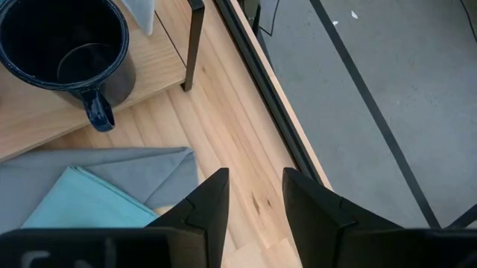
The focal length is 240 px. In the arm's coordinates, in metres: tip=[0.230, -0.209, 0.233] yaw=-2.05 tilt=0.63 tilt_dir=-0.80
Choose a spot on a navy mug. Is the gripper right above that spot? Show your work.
Navy mug: pixel (65, 36)
Spot straight below the gripper: (204, 188)
Gap right in the picture ≈ -0.166 m
Gap up in the picture ≈ 0.158 m
Picture right, in the arm's axes = (cos(yaw), sin(yaw)) = (cos(-2.05), sin(-2.05)) = (-0.461, -0.887)
Picture up, in the arm's axes = (-sin(yaw), cos(yaw)) = (0.887, -0.461)
Move = gap right × picture right + gap up × picture up = -0.166 × (-0.461, -0.887) + 0.158 × (0.887, -0.461) = (0.217, 0.074) m
Goal = tip + move = (0.230, -0.209) + (0.217, 0.074) = (0.447, -0.135) m
Distance to move = √(0.217² + 0.074²) = 0.229 m
Lined up (within 0.02 m)? 0.229 ≥ 0.02, so no
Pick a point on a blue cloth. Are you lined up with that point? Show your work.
Blue cloth: pixel (85, 203)
Spot straight below the gripper: (204, 188)
Gap right in the picture ≈ -0.144 m
Gap up in the picture ≈ -0.021 m
Picture right, in the arm's axes = (cos(yaw), sin(yaw)) = (cos(-2.05), sin(-2.05)) = (-0.461, -0.887)
Picture up, in the arm's axes = (-sin(yaw), cos(yaw)) = (0.887, -0.461)
Move = gap right × picture right + gap up × picture up = -0.144 × (-0.461, -0.887) + (-0.021) × (0.887, -0.461) = (0.048, 0.137) m
Goal = tip + move = (0.230, -0.209) + (0.048, 0.137) = (0.278, -0.072) m
Distance to move = √(0.048² + 0.137²) = 0.145 m
Lined up (within 0.02 m)? 0.145 ≥ 0.02, so no
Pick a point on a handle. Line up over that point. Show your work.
Handle: pixel (98, 110)
Spot straight below the gripper: (204, 188)
Gap right in the picture ≈ -0.112 m
Gap up in the picture ≈ 0.066 m
Picture right, in the arm's axes = (cos(yaw), sin(yaw)) = (cos(-2.05), sin(-2.05)) = (-0.461, -0.887)
Picture up, in the arm's axes = (-sin(yaw), cos(yaw)) = (0.887, -0.461)
Move = gap right × picture right + gap up × picture up = -0.112 × (-0.461, -0.887) + 0.066 × (0.887, -0.461) = (0.110, 0.069) m
Goal = tip + move = (0.230, -0.209) + (0.110, 0.069) = (0.340, -0.140) m
Distance to move = √(0.110² + 0.069²) = 0.130 m
Lined up already (within 0.02 m)? 0.130 ≥ 0.02, so no
